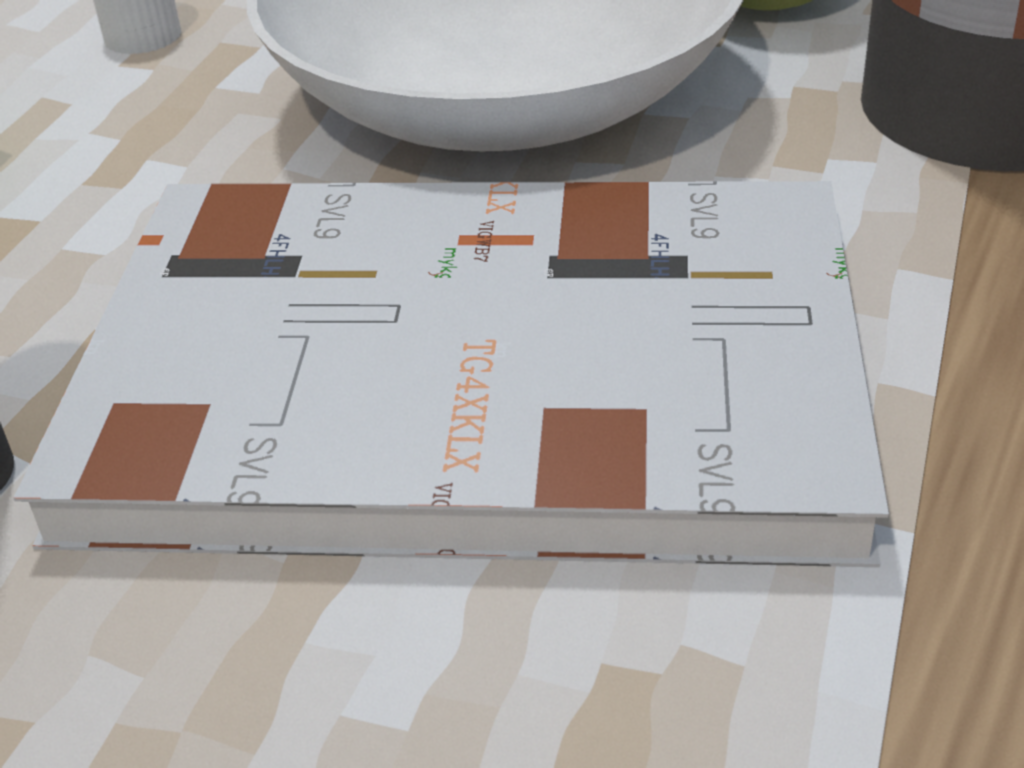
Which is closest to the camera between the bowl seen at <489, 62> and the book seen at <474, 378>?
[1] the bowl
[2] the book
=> 2
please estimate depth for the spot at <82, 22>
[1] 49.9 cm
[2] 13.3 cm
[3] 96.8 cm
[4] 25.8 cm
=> 1
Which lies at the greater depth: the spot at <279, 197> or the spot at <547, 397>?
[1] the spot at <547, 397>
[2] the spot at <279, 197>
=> 2
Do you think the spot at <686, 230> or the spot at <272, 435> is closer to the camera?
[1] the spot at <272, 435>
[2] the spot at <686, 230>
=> 1
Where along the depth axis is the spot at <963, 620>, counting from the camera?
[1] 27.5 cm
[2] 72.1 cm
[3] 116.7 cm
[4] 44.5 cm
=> 1
